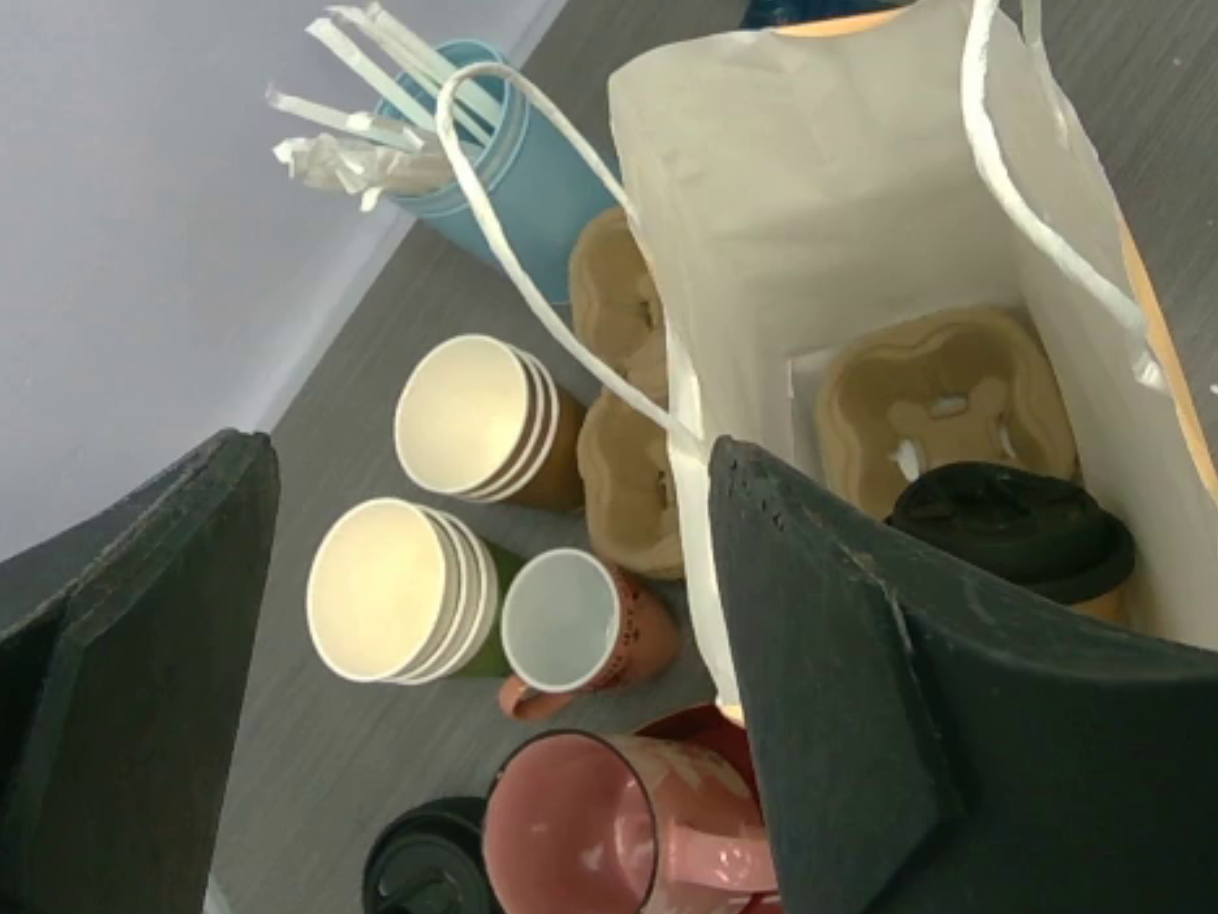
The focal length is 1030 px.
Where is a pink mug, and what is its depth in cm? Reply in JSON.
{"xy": [623, 842], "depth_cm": 52.0}
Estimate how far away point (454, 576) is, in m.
0.49
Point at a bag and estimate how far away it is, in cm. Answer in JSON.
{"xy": [849, 178], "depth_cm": 38.2}
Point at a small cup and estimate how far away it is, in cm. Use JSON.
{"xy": [581, 628], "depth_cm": 50.4}
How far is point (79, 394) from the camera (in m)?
0.74
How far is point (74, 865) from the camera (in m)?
0.08
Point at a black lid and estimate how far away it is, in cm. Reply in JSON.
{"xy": [1016, 524], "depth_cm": 36.7}
